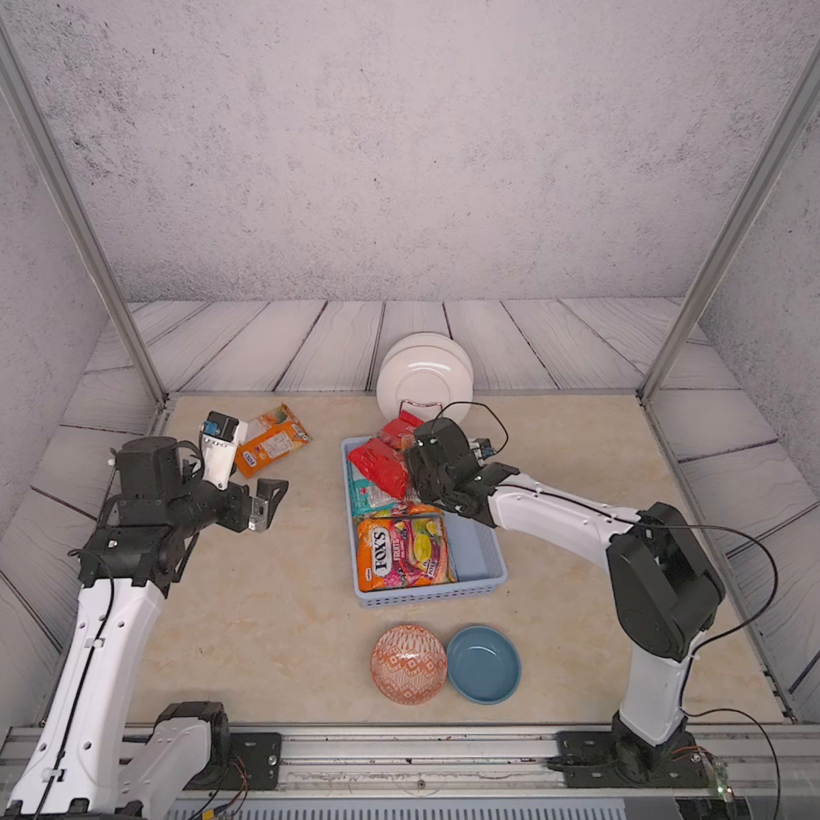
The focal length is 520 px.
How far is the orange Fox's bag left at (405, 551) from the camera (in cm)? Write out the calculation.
Edge pixels: (402, 516), (408, 586)
Actual span ≈ 12.3 cm
Span in pixels = √((408 - 402)² + (586 - 516)²) = 70 px
Distance from the camera = focal length × actual span / span in pixels = 520 × 12.3 / 70 = 91.4 cm
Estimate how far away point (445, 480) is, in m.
0.71
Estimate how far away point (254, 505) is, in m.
0.66
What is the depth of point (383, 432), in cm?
98.4
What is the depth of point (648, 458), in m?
1.13
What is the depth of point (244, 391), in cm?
127.0
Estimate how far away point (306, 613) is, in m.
0.90
